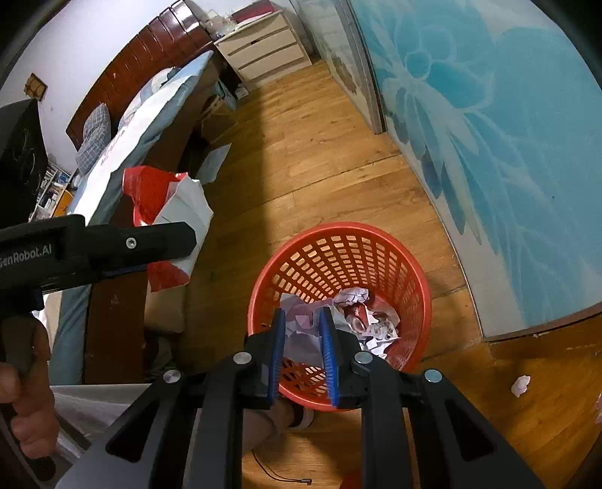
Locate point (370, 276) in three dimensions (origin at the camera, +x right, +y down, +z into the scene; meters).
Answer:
(0.145, 0.037, 0.471)

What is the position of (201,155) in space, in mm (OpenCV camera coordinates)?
(-584, -604, 1182)

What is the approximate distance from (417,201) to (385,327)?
37.5 cm

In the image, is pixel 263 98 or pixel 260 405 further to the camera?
pixel 263 98

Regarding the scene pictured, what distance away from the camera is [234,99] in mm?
1368

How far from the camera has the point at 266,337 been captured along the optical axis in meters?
0.092

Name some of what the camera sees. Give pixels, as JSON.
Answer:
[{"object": "blue-flowered wardrobe door", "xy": [507, 150]}]

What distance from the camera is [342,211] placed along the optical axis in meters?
0.678

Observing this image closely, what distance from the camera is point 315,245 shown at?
39.7 centimetres

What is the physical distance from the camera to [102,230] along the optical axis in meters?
0.071

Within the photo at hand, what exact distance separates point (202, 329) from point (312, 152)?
75.6cm

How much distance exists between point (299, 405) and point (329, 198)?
0.588m

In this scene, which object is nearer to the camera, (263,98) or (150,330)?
(150,330)

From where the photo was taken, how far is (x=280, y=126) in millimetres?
1003

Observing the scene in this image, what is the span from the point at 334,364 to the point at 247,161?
1.048 metres

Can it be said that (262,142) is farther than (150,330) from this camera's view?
Yes

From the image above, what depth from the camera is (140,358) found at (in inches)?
14.22

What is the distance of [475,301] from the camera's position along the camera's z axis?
16.76 inches
